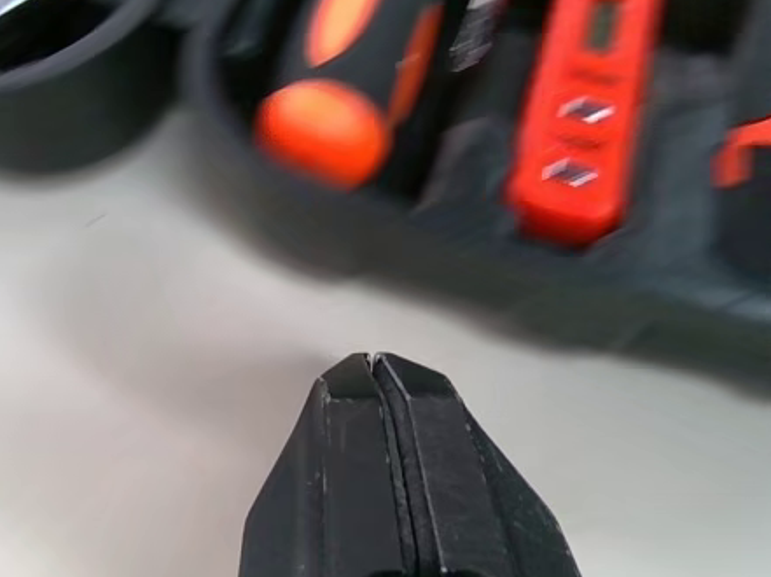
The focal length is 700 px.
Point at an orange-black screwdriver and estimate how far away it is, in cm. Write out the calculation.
Pixel: (362, 39)
Endpoints: (300, 17), (428, 70)
Size in the image = √((428 - 300)² + (70 - 17)²) = 139 px
Real size ≈ 2.4 cm
Distance = focal length · real size / size in the image = 700 · 2.4 / 139 = 12.1 cm
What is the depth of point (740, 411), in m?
0.109
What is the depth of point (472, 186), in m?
0.103
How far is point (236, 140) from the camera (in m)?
0.106
